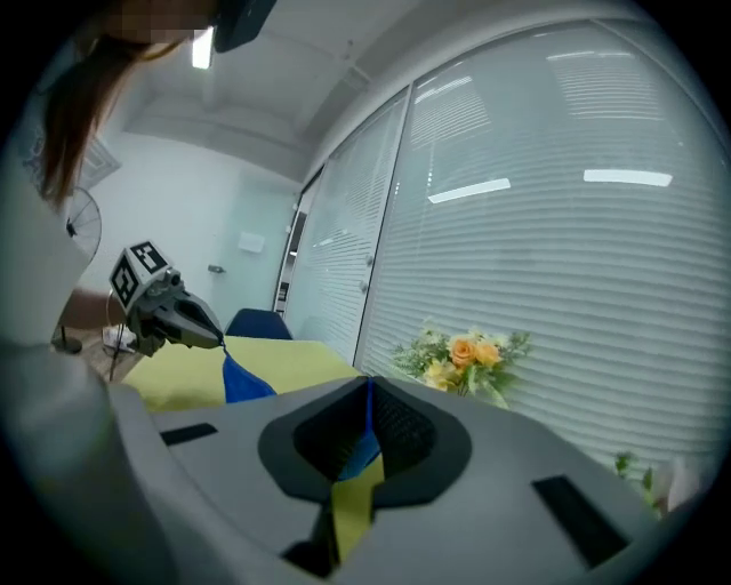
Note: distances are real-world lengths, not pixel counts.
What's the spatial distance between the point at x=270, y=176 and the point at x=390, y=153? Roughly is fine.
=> approx. 2166 millimetres
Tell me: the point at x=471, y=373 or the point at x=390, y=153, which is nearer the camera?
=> the point at x=471, y=373
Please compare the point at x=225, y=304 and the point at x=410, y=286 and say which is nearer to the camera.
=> the point at x=410, y=286
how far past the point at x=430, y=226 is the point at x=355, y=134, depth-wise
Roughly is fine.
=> approx. 680 millimetres
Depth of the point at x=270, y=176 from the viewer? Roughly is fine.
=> approx. 1912 millimetres
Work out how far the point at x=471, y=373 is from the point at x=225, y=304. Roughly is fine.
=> approx. 2503 millimetres
